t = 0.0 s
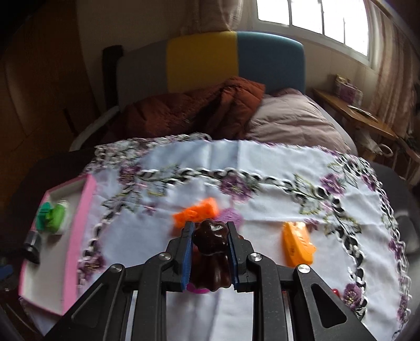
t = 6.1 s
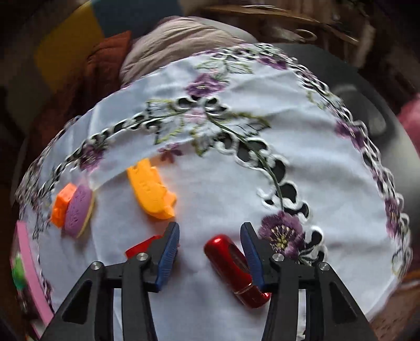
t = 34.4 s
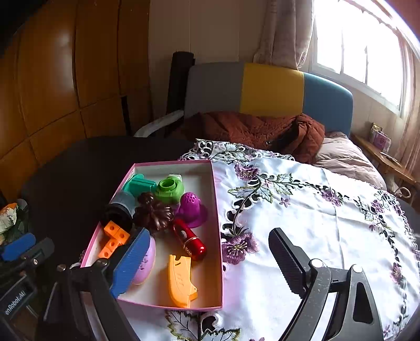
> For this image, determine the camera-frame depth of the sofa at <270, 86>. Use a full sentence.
Looking through the camera, the sofa at <270, 86> is about 76.9 cm away.
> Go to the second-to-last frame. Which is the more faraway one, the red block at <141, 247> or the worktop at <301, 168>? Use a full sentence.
Of the two, the red block at <141, 247> and the worktop at <301, 168>, the farther is the worktop.
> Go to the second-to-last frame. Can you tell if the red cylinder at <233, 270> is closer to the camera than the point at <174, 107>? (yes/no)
yes
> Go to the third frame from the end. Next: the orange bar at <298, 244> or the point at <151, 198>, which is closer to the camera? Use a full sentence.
Out of the orange bar at <298, 244> and the point at <151, 198>, closest to the camera is the orange bar at <298, 244>.
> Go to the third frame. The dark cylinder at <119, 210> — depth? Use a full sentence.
The dark cylinder at <119, 210> is at a depth of 21.4 cm.
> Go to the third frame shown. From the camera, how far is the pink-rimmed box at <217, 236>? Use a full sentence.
The distance between the lens and the pink-rimmed box at <217, 236> is 20.9 cm.
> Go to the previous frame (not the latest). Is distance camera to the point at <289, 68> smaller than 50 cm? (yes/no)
yes
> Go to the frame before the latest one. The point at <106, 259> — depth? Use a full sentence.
The distance between the lens and the point at <106, 259> is 14.5 cm.
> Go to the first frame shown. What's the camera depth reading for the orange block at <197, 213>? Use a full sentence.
The z-distance from the camera to the orange block at <197, 213> is 21.4 cm.
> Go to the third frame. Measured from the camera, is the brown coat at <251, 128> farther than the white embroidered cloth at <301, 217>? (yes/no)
yes
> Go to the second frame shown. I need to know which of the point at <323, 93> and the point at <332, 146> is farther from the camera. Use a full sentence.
Between the point at <323, 93> and the point at <332, 146>, the one lying at greater depth is the point at <323, 93>.
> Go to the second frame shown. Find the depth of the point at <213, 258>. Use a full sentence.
The distance from the camera to the point at <213, 258> is 12.1 cm.
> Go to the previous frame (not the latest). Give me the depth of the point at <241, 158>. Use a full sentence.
The scene depth at the point at <241, 158> is 16.5 cm.
